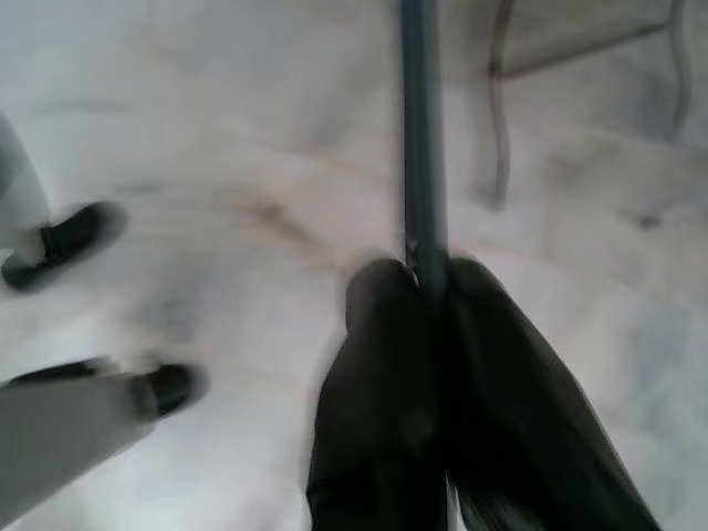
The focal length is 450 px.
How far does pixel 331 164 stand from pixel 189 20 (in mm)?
379

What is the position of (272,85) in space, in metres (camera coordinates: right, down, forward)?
(-0.153, -0.320, 0.839)

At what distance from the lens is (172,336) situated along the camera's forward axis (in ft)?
2.314

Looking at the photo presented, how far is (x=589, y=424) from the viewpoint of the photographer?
2.45 inches

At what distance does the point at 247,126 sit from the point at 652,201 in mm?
805

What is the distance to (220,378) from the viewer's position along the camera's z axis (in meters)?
0.702

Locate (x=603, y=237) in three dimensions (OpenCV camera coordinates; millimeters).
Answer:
(479, -40, 870)

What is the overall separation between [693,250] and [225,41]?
1000 mm

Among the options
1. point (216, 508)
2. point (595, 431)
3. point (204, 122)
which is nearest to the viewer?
point (595, 431)

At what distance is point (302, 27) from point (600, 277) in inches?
29.09

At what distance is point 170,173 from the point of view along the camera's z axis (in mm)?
798

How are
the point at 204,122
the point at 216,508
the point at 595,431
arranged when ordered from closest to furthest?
the point at 595,431 → the point at 216,508 → the point at 204,122

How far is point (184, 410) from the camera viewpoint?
683 millimetres

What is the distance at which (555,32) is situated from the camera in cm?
92.7

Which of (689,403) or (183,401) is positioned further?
(689,403)

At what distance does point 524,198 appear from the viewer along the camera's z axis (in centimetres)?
85.3

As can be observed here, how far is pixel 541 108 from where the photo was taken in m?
0.890

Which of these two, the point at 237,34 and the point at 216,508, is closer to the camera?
the point at 216,508

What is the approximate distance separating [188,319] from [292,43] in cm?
54.0

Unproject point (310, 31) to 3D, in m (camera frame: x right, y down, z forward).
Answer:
(-0.085, -0.431, 0.860)

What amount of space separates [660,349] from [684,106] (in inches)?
20.34

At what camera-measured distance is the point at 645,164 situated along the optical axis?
0.915 meters

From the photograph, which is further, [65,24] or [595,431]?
[65,24]
